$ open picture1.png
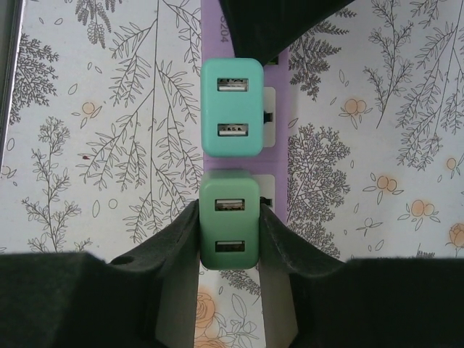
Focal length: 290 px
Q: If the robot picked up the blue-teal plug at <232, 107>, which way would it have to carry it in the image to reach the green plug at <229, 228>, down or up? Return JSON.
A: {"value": "down"}
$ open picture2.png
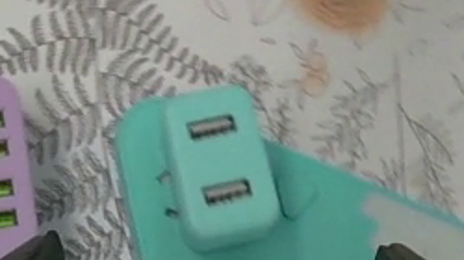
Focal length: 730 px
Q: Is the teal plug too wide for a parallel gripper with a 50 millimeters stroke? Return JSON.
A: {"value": false}
